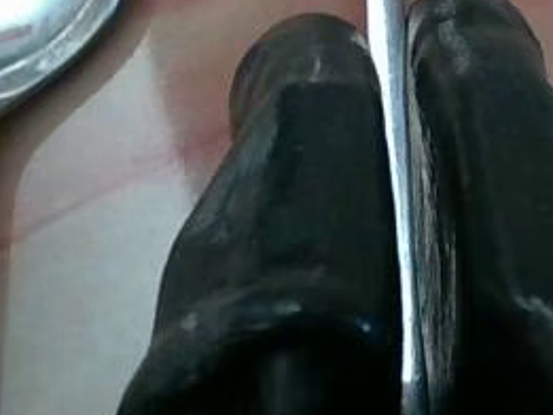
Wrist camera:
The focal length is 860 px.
[request] Given pixel (227, 166) and pixel (219, 66), return the one farther from the camera.
[reply] pixel (219, 66)
[request] How long would a straight line from pixel (45, 168) to pixel (219, 66) be (centimetres)? Just the number.
[reply] 2.5
[request] Would you say pixel (140, 284) lies more than 5 centimetres from where the camera is?
[reply] yes
[request] What's the depth of pixel (45, 168) in this frame (centimetres)? Just the number.
[reply] 10.6
[request] How distant is pixel (227, 166) from pixel (7, 291) (centimetres)? Just the number.
[reply] 2.9
